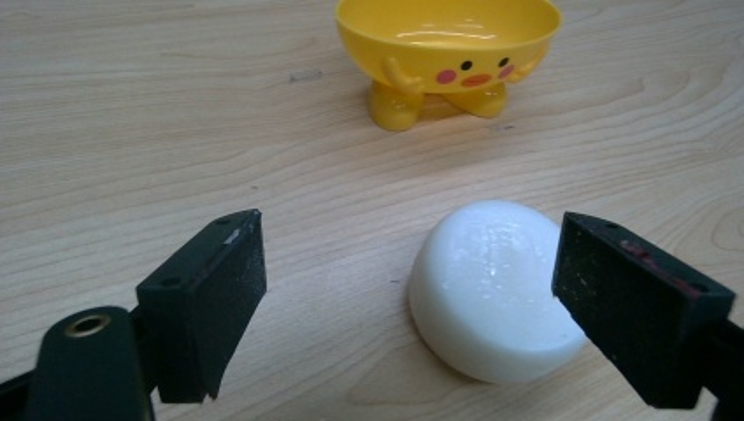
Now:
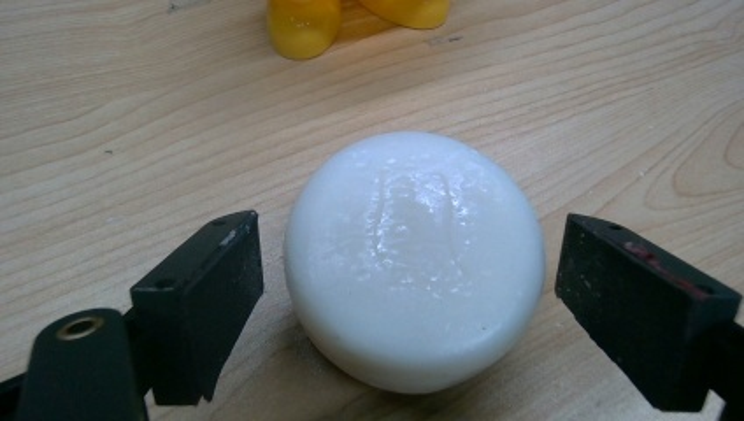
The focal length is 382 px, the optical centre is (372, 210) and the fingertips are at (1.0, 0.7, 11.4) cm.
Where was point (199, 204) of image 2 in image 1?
[327, 234]
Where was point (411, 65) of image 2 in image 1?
[477, 145]
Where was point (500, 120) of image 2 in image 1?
[546, 194]
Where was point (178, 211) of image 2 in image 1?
[311, 238]
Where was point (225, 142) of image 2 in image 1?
[342, 189]
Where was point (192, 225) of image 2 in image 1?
[324, 250]
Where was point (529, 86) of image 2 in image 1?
[566, 170]
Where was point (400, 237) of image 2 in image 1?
[505, 272]
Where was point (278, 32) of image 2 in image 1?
[380, 109]
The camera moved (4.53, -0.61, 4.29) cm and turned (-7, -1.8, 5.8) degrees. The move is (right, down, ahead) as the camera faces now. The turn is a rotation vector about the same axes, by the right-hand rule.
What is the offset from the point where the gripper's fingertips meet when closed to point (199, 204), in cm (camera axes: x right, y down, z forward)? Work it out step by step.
Match in image 1: (327, 234)
Lens distortion: small
With the camera's turn undone = (327, 234) rotated by (7, 1.8, -5.8) degrees = (339, 191)
Shift in x = 339 - 199 = 140 px
Pixels from centre = 339 - 372 = -33 px
Depth = (focal length * move right - pixels from centre * move ahead) / shift = (382 * 4.53 - (-33) * 4.29) / 140 = (1730.46 - (-141.57)) / 140 = 1872.03 / 140 = 13.4 cm
Right of the camera = (x - centre x) * depth / focal length = (199 - 372) * 13.4 / 382 = -6.1 cm
Down from the camera = (y - centre y) * depth / focal length = (204 - 210) * 13.4 / 382 = -0.2 cm
From the fingertips = (right, down, depth) - fingertips = (-6.1, -0.2, 13.4) - (1.0, 0.7, 11.4) = (-7.1, -0.9, 2.0) cm
Would closing now pinch that exact spot? no
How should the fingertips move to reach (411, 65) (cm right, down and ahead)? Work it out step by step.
Match in image 1: (477, 145)
Lens distortion: small
With the camera's turn undone = (477, 145) rotated by (7, 1.8, -5.8) degrees = (484, 83)
Shift in x = 484 - 411 = 73 px
Pixels from centre = 484 - 372 = 112 px
Depth = (focal length * move right - pixels from centre * move ahead) / shift = (382 * 4.53 - 112 * 4.29) / 73 = (1730.46 - 480.48) / 73 = 1249.98 / 73 = 17.1 cm
Right of the camera = (x - centre x) * depth / focal length = (411 - 372) * 17.1 / 382 = 1.7 cm
Down from the camera = (y - centre y) * depth / focal length = (65 - 210) * 17.1 / 382 = -6.5 cm
From the fingertips = (right, down, depth) - fingertips = (1.7, -6.5, 17.1) - (1.0, 0.7, 11.4) = (0.7, -7.2, 5.7) cm
Would closing now pinch that exact spot? no
